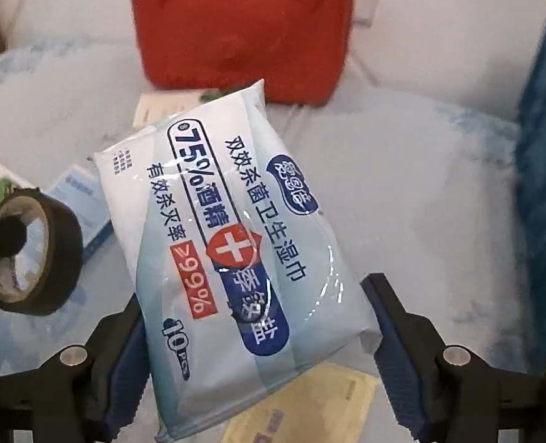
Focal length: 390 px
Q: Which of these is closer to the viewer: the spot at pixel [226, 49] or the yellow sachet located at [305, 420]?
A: When the spot at pixel [226, 49] and the yellow sachet located at [305, 420] are compared by distance to the camera, the closer is the yellow sachet located at [305, 420].
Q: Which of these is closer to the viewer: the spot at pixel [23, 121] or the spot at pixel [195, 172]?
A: When the spot at pixel [23, 121] and the spot at pixel [195, 172] are compared by distance to the camera, the closer is the spot at pixel [195, 172].
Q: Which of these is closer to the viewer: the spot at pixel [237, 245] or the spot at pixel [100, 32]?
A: When the spot at pixel [237, 245] and the spot at pixel [100, 32] are compared by distance to the camera, the closer is the spot at pixel [237, 245].
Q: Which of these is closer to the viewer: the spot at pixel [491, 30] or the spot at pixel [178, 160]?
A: When the spot at pixel [491, 30] and the spot at pixel [178, 160] are compared by distance to the camera, the closer is the spot at pixel [178, 160].
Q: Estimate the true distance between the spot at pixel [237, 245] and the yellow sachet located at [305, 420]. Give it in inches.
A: Taking depth into account, the spot at pixel [237, 245] and the yellow sachet located at [305, 420] are 9.2 inches apart.
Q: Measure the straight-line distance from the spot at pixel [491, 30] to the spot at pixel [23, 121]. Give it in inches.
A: The segment joining the spot at pixel [491, 30] and the spot at pixel [23, 121] has a length of 29.0 inches.
